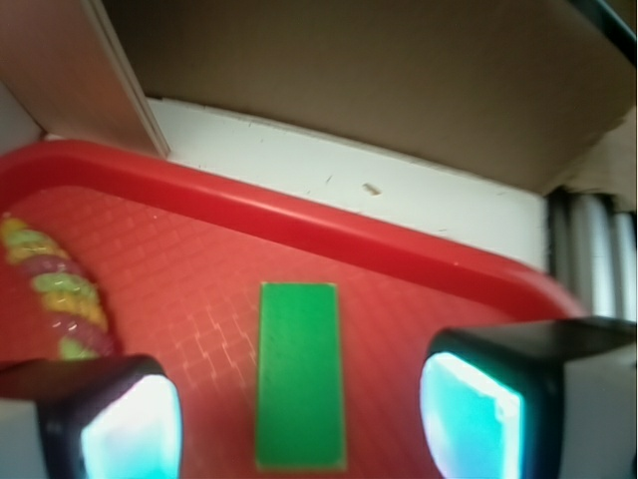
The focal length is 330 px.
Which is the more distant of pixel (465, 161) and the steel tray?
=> I can't find the steel tray in this picture.
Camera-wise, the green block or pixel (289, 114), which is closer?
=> In the comparison between the green block and pixel (289, 114), the closer to the camera is the green block.
